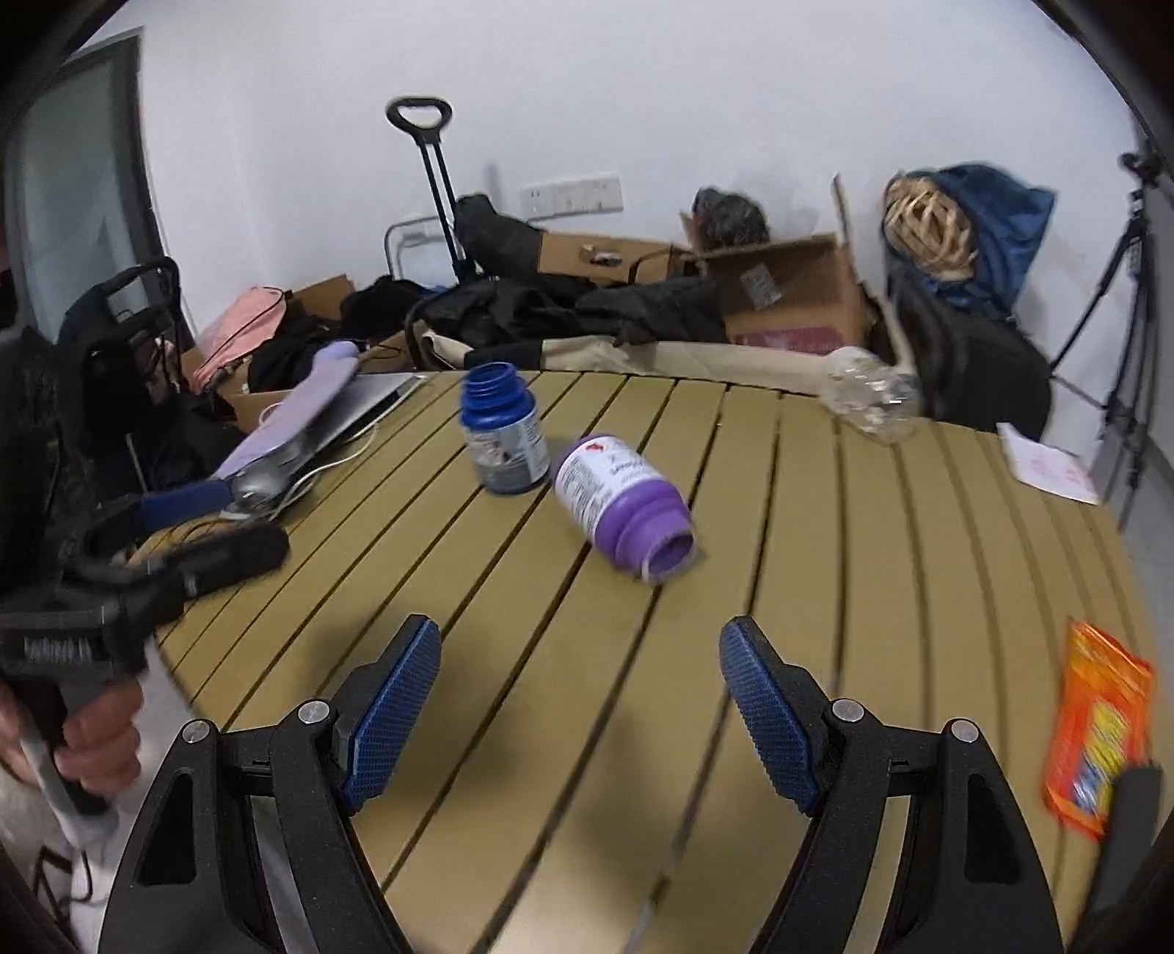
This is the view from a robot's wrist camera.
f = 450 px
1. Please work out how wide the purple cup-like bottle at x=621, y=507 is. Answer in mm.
61 mm
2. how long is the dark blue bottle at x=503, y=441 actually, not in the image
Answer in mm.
108 mm
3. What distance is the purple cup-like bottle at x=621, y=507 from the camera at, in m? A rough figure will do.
0.26 m
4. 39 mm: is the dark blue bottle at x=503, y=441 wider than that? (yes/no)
yes
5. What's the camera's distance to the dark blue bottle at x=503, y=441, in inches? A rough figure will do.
13 in
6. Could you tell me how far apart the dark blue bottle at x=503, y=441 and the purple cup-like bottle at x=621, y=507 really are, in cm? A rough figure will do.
12 cm
